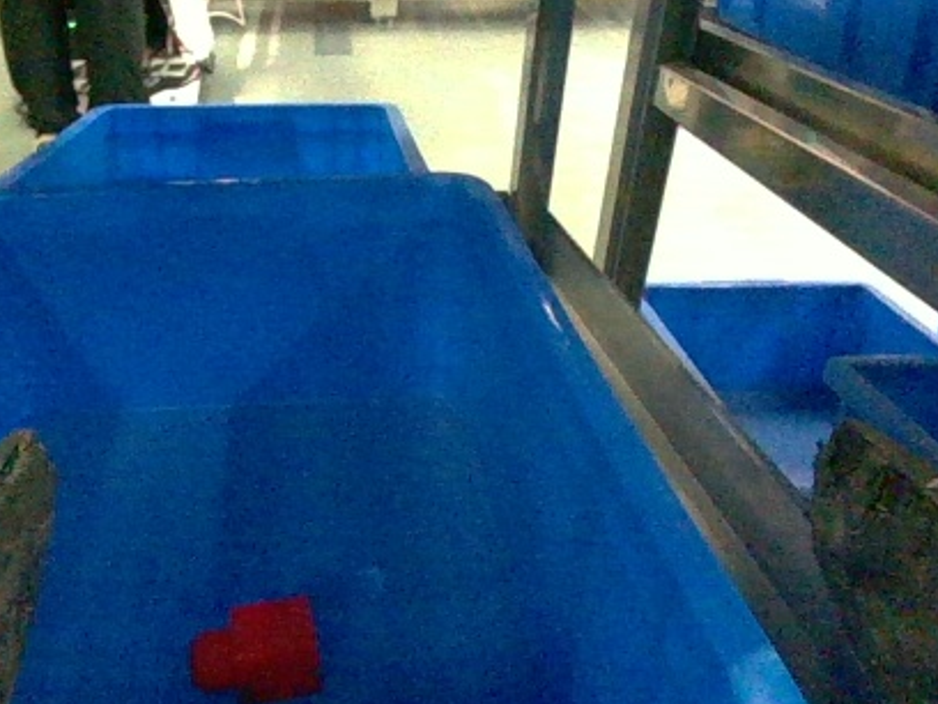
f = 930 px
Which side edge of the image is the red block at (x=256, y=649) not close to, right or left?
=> Right.
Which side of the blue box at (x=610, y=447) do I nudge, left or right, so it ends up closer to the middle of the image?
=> Right.
